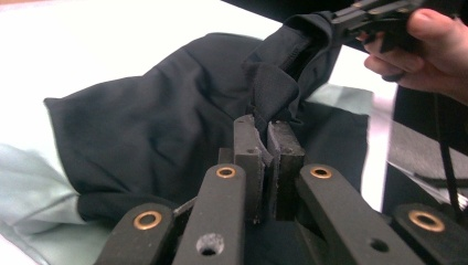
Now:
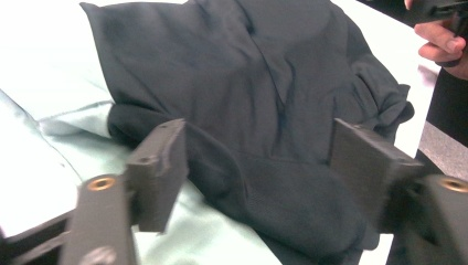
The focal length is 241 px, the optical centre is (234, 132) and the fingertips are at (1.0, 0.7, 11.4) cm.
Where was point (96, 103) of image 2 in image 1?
[62, 198]
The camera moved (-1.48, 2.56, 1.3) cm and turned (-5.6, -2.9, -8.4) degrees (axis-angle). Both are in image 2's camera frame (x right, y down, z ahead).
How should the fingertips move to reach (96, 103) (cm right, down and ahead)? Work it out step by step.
In image 1: (62, 198)
Lens distortion: small
Without the rotation = (62, 198) rotated by (5.6, 2.9, 8.4) degrees = (77, 148)
Parallax in y = 148 - 103 = 45 px
Pixels from centre = 148 - 132 = 16 px
Depth = (focal length * move down - pixels from centre * move ahead) / parallax = (241 * 2.56 - 16 * 1.3) / 45 = (616.96 - 20.8) / 45 = 596.16 / 45 = 13.2 cm
Right of the camera = (x - centre x) * depth / focal length = (96 - 234) * 13.2 / 241 = -7.6 cm
Down from the camera = (y - centre y) * depth / focal length = (103 - 132) * 13.2 / 241 = -1.6 cm
From the fingertips = (right, down, depth) - fingertips = (-7.6, -1.6, 13.2) - (1.0, 0.7, 11.4) = (-8.6, -2.3, 1.8) cm
Between the fingers? no
